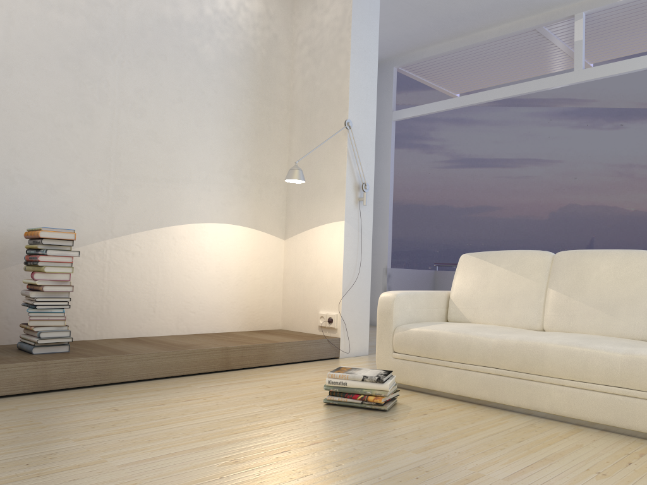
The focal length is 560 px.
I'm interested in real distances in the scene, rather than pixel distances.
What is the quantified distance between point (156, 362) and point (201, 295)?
109 centimetres

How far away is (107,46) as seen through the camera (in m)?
3.82

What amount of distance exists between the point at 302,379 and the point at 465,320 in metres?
1.11

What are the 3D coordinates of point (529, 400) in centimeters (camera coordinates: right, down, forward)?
(101, 77, 274)

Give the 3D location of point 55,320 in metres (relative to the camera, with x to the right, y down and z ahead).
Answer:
(-1.50, 0.44, 3.14)

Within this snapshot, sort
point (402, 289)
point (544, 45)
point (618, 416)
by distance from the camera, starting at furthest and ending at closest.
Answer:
point (402, 289) > point (544, 45) > point (618, 416)

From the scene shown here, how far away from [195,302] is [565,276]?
261 cm

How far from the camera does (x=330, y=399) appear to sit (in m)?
2.80

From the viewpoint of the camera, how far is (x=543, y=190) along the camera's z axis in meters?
10.6

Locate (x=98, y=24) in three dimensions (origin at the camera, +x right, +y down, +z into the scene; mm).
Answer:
(-1520, -1473, 3780)

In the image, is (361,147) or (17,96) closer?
(17,96)

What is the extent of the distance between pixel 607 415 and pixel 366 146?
2.83 metres

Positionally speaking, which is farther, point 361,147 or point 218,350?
point 361,147

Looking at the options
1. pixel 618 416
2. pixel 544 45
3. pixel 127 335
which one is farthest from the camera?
pixel 544 45

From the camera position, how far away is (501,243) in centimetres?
1059

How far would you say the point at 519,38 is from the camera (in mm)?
6552

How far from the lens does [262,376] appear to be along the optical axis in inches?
139

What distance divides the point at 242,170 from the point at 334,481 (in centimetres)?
323

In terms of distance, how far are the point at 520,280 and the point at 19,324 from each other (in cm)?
297

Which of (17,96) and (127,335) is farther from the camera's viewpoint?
(127,335)

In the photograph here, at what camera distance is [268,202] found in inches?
190

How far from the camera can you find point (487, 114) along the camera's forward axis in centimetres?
1076

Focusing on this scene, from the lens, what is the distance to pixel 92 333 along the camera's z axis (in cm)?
372
